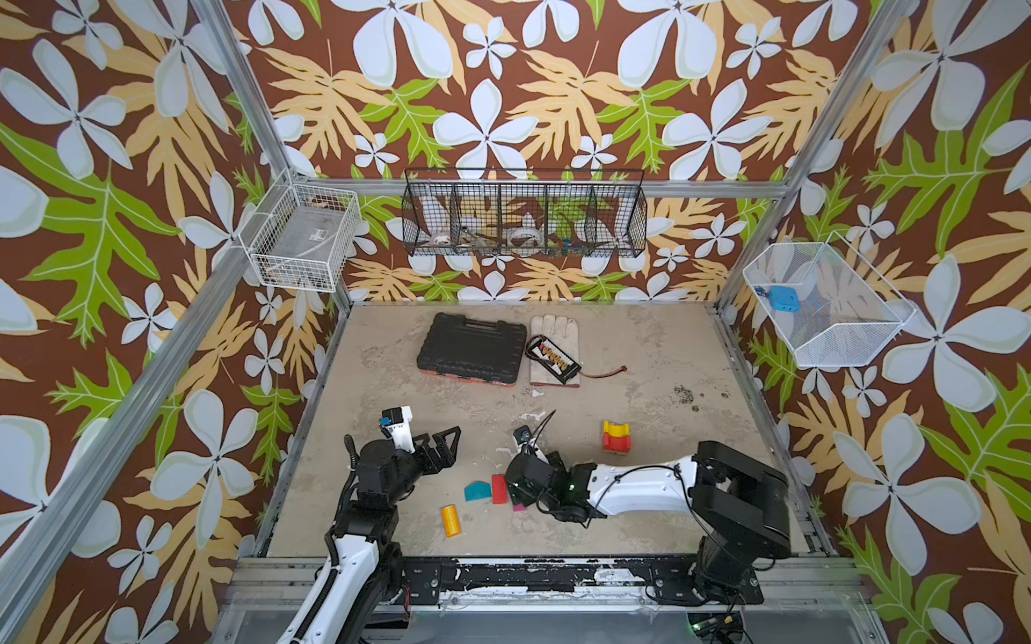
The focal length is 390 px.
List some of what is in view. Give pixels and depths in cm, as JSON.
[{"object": "orange cylinder block", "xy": [449, 514], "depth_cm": 83.0}, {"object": "tape roll in basket", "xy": [524, 236], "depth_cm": 100.0}, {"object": "black base rail", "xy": [499, 580], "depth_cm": 76.3}, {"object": "teal quarter-round block", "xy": [473, 491], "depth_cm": 86.4}, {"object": "blue object in basket", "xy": [782, 297], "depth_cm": 87.5}, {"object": "black charger board", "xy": [554, 360], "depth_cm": 105.6}]
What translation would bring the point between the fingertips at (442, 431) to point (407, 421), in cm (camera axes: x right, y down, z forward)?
-5.3, -3.8, -8.3
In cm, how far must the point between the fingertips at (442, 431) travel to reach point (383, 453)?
19.7
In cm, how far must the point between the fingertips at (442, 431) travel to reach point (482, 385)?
21.5
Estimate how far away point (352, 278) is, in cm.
119.3
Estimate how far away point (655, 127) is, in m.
0.856
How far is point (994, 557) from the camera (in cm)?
53.9
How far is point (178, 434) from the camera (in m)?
0.630
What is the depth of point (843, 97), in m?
0.787
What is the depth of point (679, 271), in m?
1.169
